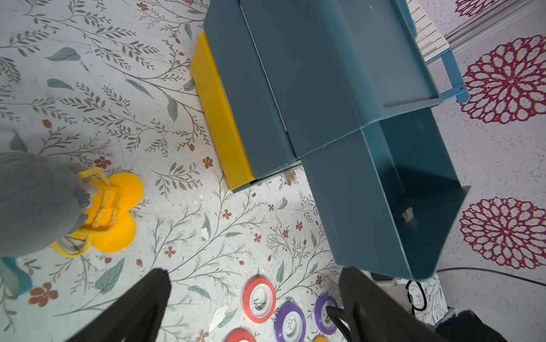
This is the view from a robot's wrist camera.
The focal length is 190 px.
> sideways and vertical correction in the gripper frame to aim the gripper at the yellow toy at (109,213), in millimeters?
162 mm left / 45 mm down.
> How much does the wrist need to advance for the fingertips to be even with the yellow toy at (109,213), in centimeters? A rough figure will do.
About 10 cm.
